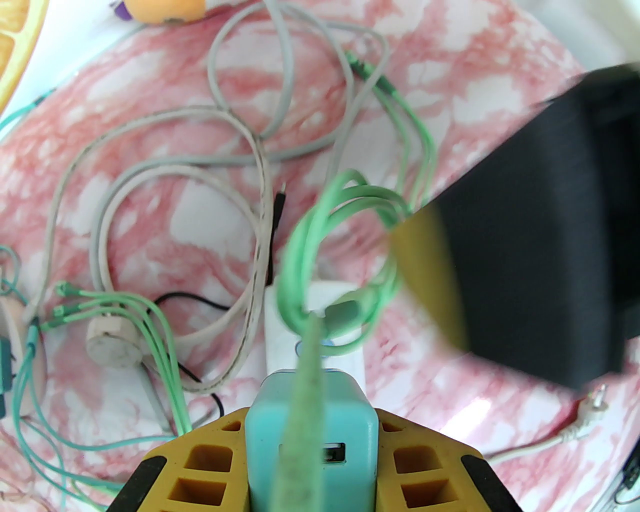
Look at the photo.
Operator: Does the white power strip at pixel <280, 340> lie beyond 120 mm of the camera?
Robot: Yes.
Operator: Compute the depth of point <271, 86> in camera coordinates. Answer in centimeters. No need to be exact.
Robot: About 24 cm.
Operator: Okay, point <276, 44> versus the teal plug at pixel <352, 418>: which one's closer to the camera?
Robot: It looks like the teal plug at pixel <352, 418> is nearer.
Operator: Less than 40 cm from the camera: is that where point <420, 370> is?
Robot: Yes.
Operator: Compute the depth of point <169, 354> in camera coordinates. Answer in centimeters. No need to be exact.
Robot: The camera is 17 cm from point <169, 354>.
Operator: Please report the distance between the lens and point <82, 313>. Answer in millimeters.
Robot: Estimated at 187 mm.
